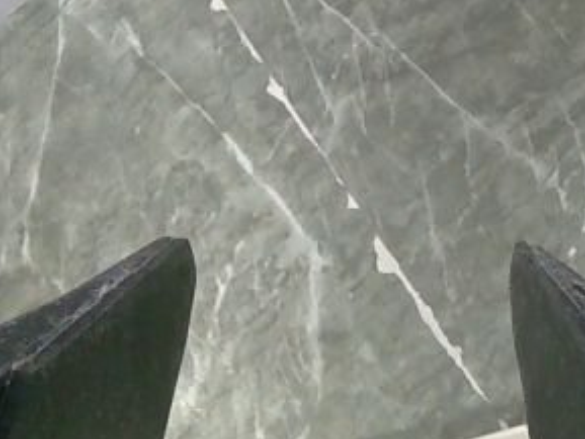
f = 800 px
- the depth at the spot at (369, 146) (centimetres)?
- 43.8 cm
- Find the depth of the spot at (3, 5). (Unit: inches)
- 21.4 in
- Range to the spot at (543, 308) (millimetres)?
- 114 mm
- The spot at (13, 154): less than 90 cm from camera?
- Yes
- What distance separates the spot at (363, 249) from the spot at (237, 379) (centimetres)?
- 9.6 cm
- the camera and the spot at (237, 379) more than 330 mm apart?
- Yes
